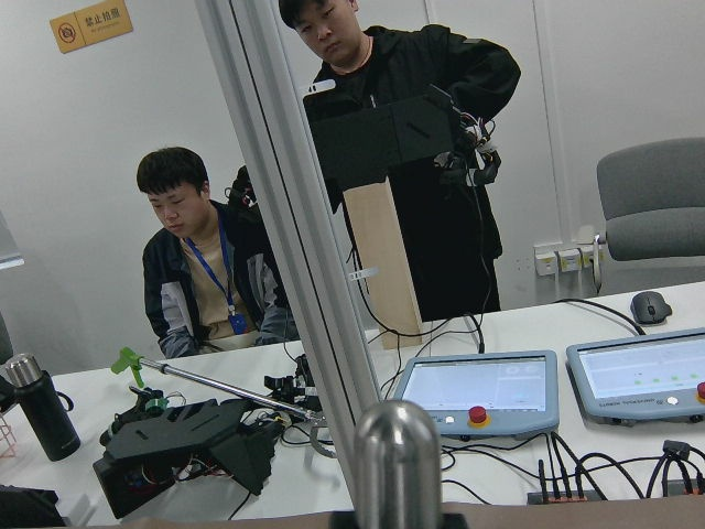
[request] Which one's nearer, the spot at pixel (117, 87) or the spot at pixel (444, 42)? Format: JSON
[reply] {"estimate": "spot at pixel (444, 42)"}
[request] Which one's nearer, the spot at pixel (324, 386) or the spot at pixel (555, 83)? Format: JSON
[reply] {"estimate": "spot at pixel (324, 386)"}
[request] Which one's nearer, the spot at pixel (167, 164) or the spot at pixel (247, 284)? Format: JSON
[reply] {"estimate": "spot at pixel (167, 164)"}
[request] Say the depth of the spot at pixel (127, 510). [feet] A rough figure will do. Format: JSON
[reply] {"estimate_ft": 3}
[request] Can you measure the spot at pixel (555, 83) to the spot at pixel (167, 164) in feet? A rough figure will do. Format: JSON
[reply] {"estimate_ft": 6}
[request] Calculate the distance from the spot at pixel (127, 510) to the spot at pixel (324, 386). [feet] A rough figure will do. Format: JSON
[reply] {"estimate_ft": 2}
